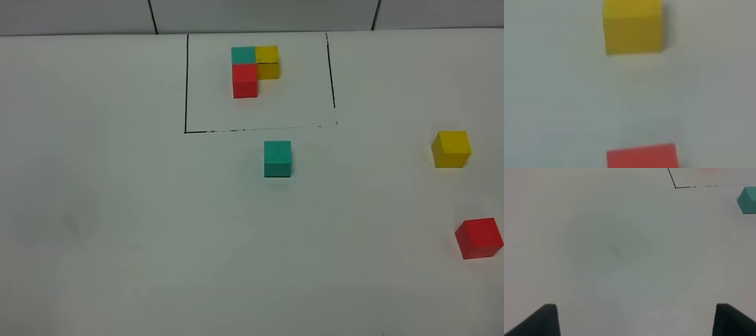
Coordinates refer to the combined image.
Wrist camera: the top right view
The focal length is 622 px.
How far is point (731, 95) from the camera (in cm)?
42.7
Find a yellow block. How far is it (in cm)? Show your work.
Location: (634, 13)
Opposite edges: (602, 15), (662, 12)
Size in pixels = √((662 - 602)² + (15 - 12)²) = 60 px
Physical size ≈ 3.9 cm
Depth = focal length · physical size / size in pixels = 622 · 3.9 / 60 = 40.4 cm
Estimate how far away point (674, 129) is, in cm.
41.9
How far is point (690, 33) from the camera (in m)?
0.463
